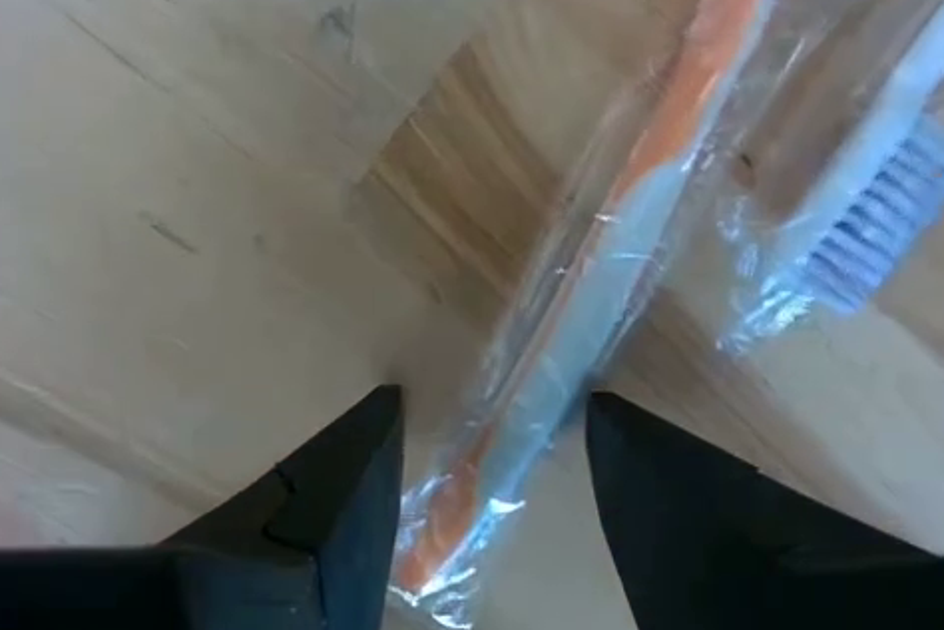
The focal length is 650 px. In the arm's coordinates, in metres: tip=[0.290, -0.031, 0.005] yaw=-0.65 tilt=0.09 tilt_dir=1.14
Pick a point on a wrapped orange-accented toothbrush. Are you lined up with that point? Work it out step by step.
Wrapped orange-accented toothbrush: at (592, 317)
Where the gripper would land: (497, 415)
Error right in the picture ≈ 0.015 m
Error up in the picture ≈ 0.018 m
Picture right, in the arm's axes = (cos(yaw), sin(yaw)) = (cos(-0.65), sin(-0.65)) = (0.796, -0.605)
Picture up, in the arm's axes = (-sin(yaw), cos(yaw)) = (0.605, 0.796)
Move = error right × picture right + error up × picture up = 0.015 × (0.796, -0.605) + 0.018 × (0.605, 0.796) = (0.023, 0.005) m
New position = tip + move = (0.290, -0.031) + (0.023, 0.005) = (0.313, -0.026) m
Length of the move = √(0.023² + 0.005²) = 0.024 m
Lined up (within 0.02 m)? 0.024 ≥ 0.02, so no
